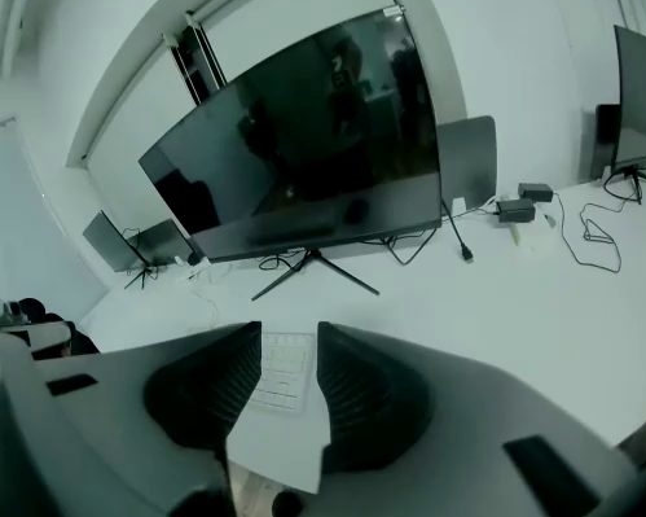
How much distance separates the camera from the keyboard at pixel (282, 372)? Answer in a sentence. From the look of it, the keyboard at pixel (282, 372) is 13.0 inches from the camera.
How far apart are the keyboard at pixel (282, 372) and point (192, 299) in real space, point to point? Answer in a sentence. The 3D distance between the keyboard at pixel (282, 372) and point (192, 299) comes to 18.2 inches.
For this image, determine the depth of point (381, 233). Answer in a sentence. Seen from the camera, point (381, 233) lies at a depth of 14.9 inches.
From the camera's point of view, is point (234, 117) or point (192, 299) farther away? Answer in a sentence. Of the pair point (192, 299) and point (234, 117), the one farther out is point (192, 299).
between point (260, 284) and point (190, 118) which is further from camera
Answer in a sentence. Seen from the camera, of point (260, 284) and point (190, 118) the further one is point (260, 284).
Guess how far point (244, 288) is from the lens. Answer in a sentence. From where the picture was taken, point (244, 288) is about 22.0 inches away.
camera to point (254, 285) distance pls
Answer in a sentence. The distance from the camera to point (254, 285) is 21.7 inches.
